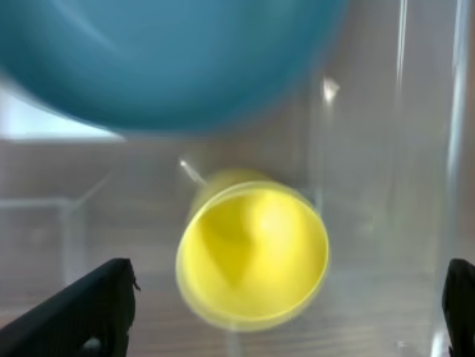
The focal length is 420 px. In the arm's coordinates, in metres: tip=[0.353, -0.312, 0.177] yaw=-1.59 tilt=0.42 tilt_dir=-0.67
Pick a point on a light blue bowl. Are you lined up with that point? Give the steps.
Light blue bowl: at (153, 9)
Spot straight below the gripper: (217, 148)
Gap right in the picture ≈ -0.036 m
Gap up in the picture ≈ 0.083 m
Picture right, in the arm's axes = (cos(yaw), sin(yaw)) = (cos(-1.59), sin(-1.59)) = (-0.019, -1.000)
Picture up, in the arm's axes = (-sin(yaw), cos(yaw)) = (1.000, -0.019)
Move = gap right * picture right + gap up * picture up = -0.036 * (-0.019, -1.000) + 0.083 * (1.000, -0.019) = (0.084, 0.034) m
Target = tip + move = (0.353, -0.312) + (0.084, 0.034) = (0.437, -0.278) m
Distance to move = sqrt(0.084^2 + 0.034^2) = 0.091 m
Lined up (within 0.02 m)? 0.091 >= 0.02, so no
